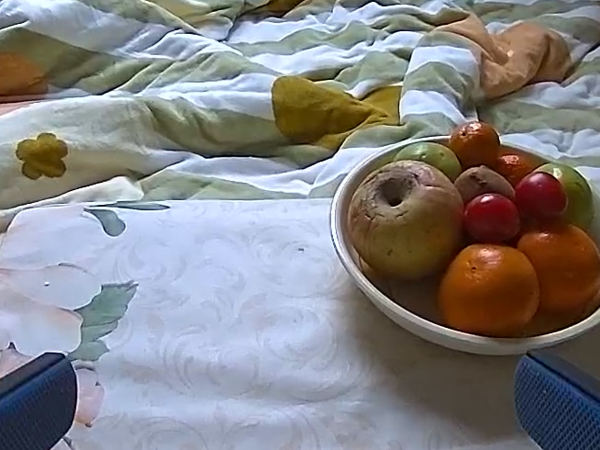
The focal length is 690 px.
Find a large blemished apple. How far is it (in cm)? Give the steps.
Location: (402, 219)
Opposite edges: (369, 269), (441, 171)
Size in the image = √((441 - 369)² + (269 - 171)²) = 122 px
Actual size ≈ 7.0 cm
Distance = focal length · actual size / size in the image = 690 · 7.0 / 122 = 39.6 cm
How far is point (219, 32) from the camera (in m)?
1.08
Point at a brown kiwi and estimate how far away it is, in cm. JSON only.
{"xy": [483, 182], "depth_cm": 39.4}
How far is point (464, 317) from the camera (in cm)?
35.1
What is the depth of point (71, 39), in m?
0.92
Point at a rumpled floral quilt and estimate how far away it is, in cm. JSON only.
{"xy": [19, 76], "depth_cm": 88.4}
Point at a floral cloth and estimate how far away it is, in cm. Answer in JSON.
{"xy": [258, 369], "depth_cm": 36.7}
